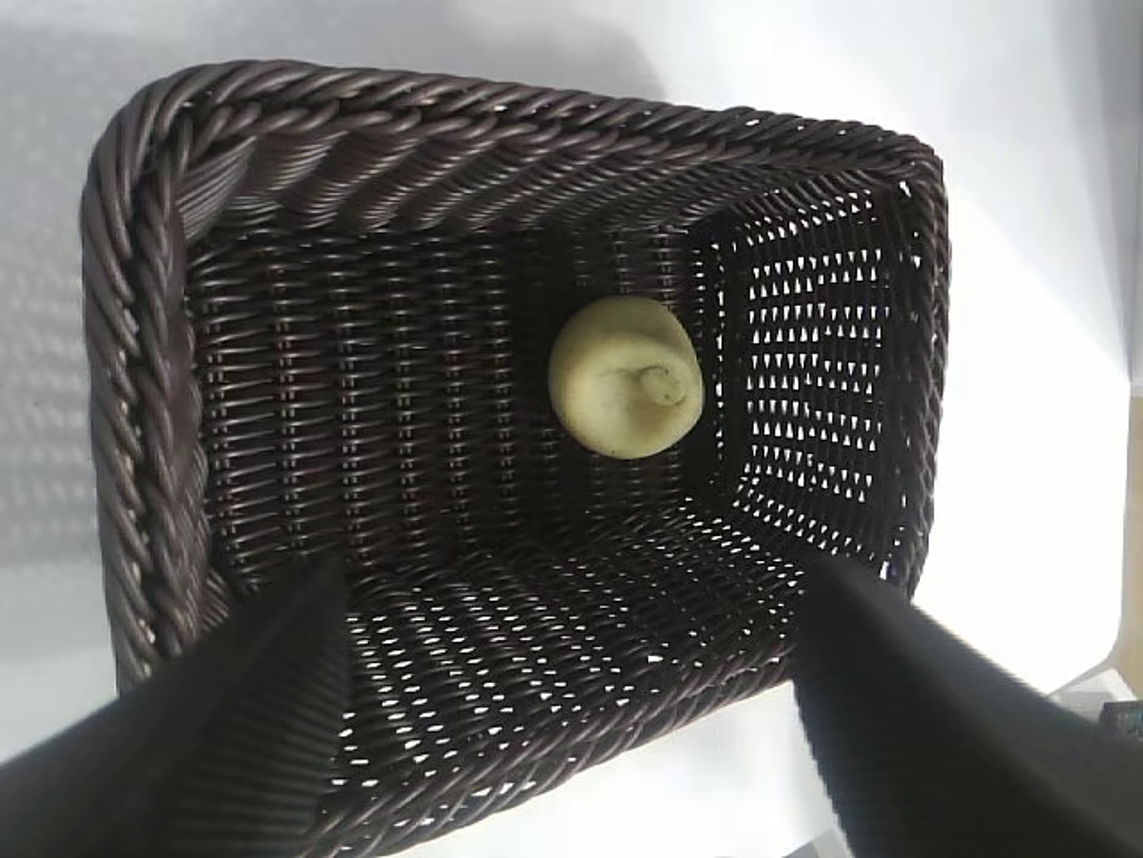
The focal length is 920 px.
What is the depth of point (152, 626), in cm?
18.9
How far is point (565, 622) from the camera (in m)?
0.304
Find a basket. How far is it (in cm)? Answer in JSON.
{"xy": [340, 260], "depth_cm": 29.5}
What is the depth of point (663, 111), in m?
0.243
